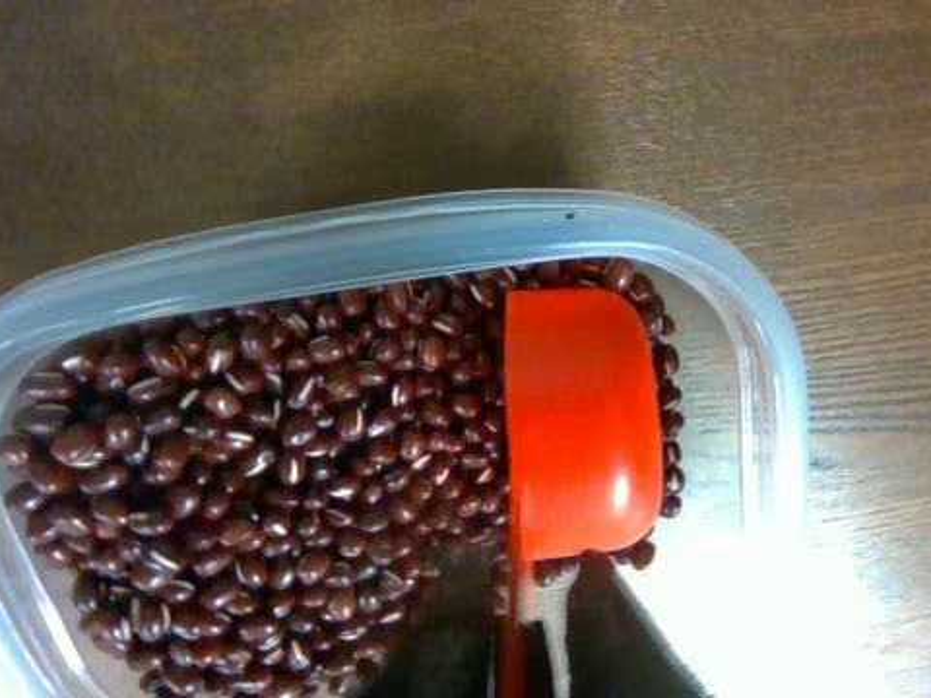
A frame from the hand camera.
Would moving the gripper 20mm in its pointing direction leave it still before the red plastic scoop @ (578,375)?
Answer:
yes
